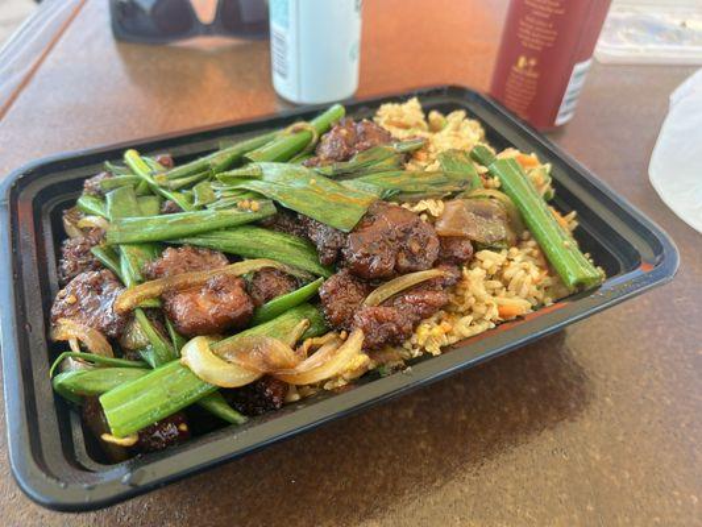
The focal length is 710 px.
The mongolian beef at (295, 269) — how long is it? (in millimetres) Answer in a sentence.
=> The estimated length of the mongolian beef at (295, 269) is 173mm.
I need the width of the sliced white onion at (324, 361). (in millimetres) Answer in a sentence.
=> The span of the sliced white onion at (324, 361) from edge to edge is 9mm.
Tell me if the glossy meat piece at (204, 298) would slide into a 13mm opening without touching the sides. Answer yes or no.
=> No.
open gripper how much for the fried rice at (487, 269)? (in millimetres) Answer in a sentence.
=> The real width of the fried rice at (487, 269) is roughly 102mm.
